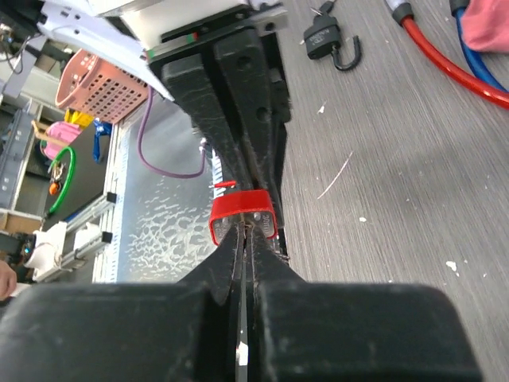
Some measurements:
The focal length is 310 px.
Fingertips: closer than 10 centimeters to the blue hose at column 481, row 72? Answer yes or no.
no
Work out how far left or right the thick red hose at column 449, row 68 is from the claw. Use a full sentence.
The left/right displacement of the thick red hose at column 449, row 68 relative to the tool tip is 229 millimeters right.
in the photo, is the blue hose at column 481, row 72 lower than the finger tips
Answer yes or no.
No.
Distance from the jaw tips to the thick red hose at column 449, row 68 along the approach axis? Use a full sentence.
To be level with the thick red hose at column 449, row 68, the gripper must still advance 254 millimeters.
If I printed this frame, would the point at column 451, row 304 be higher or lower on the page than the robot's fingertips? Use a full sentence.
The point at column 451, row 304 is lower in the frame.
